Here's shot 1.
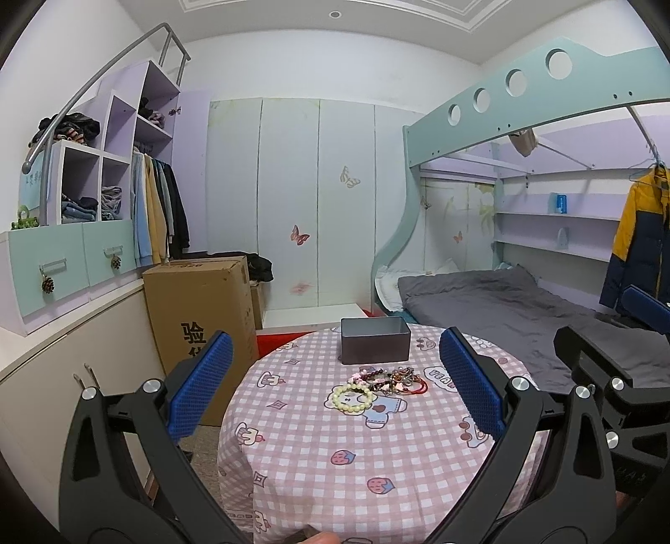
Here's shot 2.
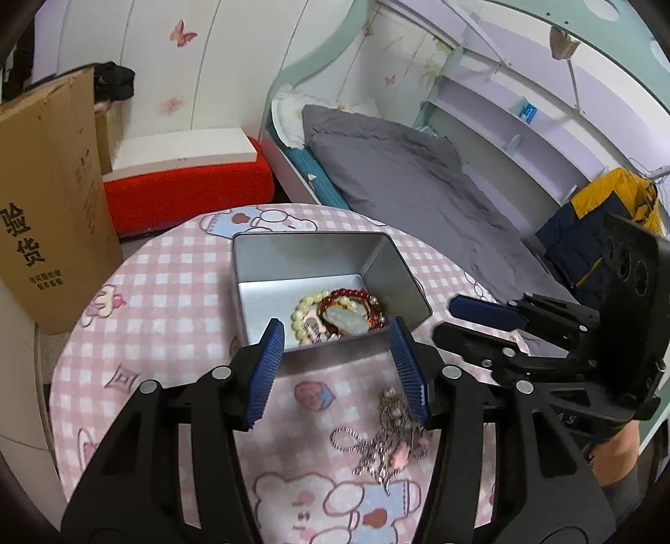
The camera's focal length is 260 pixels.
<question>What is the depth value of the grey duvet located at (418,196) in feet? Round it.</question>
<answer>around 3 feet</answer>
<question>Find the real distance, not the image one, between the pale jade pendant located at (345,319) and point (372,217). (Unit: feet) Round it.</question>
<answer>around 2 feet</answer>
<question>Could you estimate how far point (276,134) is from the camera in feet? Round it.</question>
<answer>around 4 feet</answer>
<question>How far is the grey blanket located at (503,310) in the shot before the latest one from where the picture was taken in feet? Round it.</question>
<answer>around 4 feet</answer>
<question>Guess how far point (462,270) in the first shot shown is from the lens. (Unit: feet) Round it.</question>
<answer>around 6 feet</answer>
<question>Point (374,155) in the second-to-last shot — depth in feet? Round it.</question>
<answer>around 6 feet</answer>
